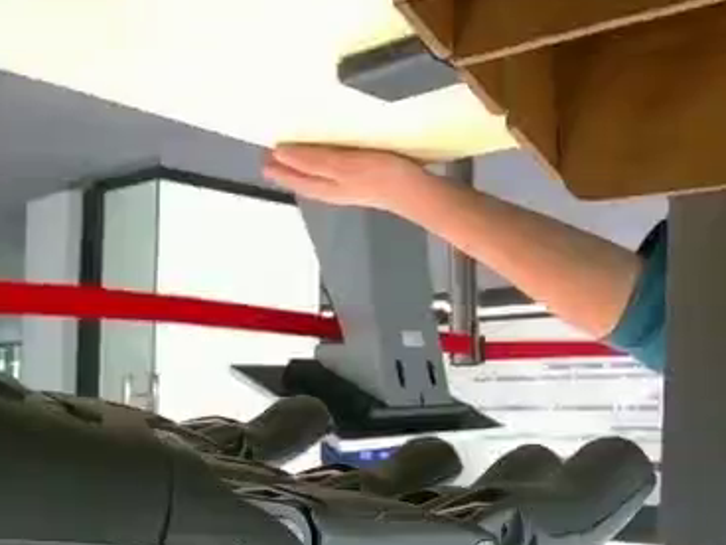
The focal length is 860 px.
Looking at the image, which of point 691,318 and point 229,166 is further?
point 229,166

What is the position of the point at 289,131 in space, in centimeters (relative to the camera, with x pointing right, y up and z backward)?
(-5.6, 11.0, -66.5)

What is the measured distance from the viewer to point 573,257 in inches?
29.27

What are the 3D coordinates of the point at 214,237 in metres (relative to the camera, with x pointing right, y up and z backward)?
(-0.619, 0.149, -3.680)

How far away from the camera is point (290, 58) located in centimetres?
51.1

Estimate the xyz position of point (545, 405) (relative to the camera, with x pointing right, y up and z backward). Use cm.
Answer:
(149.2, -107.9, -686.4)

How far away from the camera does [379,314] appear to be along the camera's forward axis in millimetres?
1583

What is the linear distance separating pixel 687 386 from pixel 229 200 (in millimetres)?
3586

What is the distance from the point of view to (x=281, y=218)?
4003mm

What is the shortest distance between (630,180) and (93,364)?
3.719m

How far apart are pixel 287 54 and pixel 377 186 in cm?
22.9

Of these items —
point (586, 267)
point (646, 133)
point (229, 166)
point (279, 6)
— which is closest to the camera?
point (646, 133)

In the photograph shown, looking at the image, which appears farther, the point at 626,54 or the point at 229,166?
the point at 229,166

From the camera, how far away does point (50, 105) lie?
2.932m

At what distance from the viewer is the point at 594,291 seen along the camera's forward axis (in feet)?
2.442

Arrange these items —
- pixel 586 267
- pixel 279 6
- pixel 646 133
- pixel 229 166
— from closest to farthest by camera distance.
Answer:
pixel 646 133
pixel 279 6
pixel 586 267
pixel 229 166

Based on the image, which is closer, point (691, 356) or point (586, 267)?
point (691, 356)

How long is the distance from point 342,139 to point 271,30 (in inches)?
8.48

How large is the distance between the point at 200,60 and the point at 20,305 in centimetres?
84.0

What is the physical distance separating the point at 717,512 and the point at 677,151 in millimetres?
123

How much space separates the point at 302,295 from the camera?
396.8 centimetres

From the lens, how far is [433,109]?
1.978 feet

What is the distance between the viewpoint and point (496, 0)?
21.4cm
